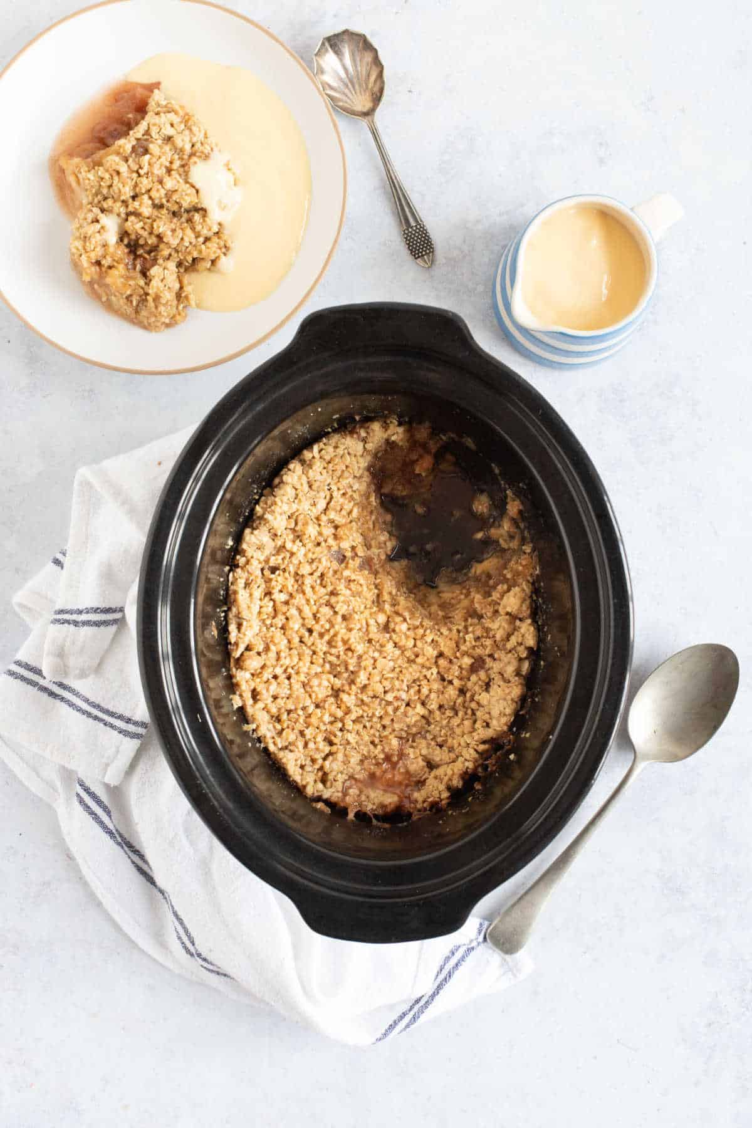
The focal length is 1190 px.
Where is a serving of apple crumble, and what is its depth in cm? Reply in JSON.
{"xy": [143, 210], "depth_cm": 62.5}
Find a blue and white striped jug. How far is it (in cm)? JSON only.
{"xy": [561, 336], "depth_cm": 62.2}
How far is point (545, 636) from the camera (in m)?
0.606
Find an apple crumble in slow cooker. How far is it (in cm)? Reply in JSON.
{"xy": [383, 620], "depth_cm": 61.6}
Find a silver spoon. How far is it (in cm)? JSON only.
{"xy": [655, 740], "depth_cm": 67.2}
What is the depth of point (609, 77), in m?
0.685
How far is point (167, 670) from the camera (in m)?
0.559
